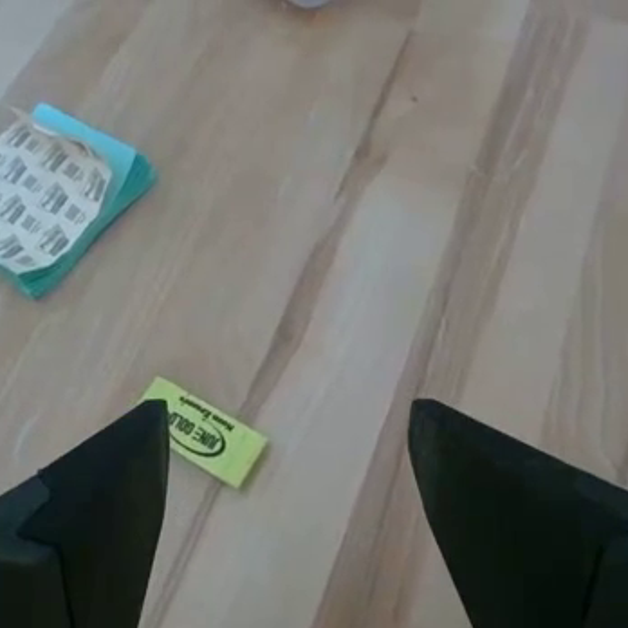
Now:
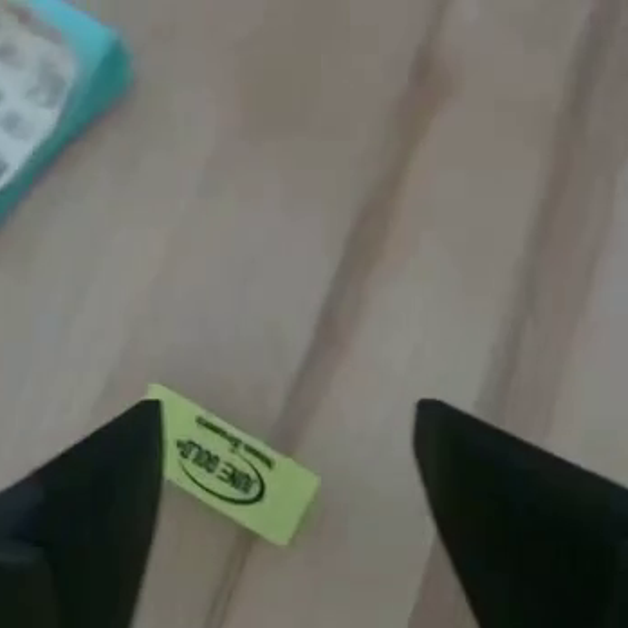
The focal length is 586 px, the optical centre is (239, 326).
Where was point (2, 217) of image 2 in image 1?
[66, 274]
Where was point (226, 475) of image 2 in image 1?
[198, 436]
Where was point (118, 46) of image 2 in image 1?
[141, 158]
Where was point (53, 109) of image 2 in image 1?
[98, 201]
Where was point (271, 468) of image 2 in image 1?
[230, 430]
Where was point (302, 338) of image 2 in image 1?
[264, 341]
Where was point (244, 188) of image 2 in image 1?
[227, 242]
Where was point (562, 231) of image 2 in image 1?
[471, 251]
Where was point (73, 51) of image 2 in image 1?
[108, 163]
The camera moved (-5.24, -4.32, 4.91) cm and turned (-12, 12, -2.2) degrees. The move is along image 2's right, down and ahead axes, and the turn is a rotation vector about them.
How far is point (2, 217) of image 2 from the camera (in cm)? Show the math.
Same point in image 1: (66, 274)
Lens distortion: small
Without the rotation = (66, 274) rotated by (12, -12, 2.2) degrees = (-86, 124)
Shift in y = 124 - 217 = -93 px
Pixels from centre = 124 - 326 = -202 px
Depth = (focal length · move down - pixels from centre · move ahead) / shift = (586 · (-4.32) - (-202) · 4.91) / (-93) = (-2531.52 - (-991.82)) / (-93) = -1539.7 / (-93) = 16.6 cm
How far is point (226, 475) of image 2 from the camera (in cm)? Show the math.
Same point in image 1: (198, 436)
Lens distortion: small
Without the rotation = (198, 436) rotated by (12, -12, 2.2) degrees = (70, 309)
Shift in y = 309 - 475 = -166 px
Pixels from centre = 309 - 326 = -17 px
Depth = (focal length · move down - pixels from centre · move ahead) / shift = (586 · (-4.32) - (-17) · 4.91) / (-166) = (-2531.52 - (-83.47)) / (-166) = -2448.05 / (-166) = 14.7 cm
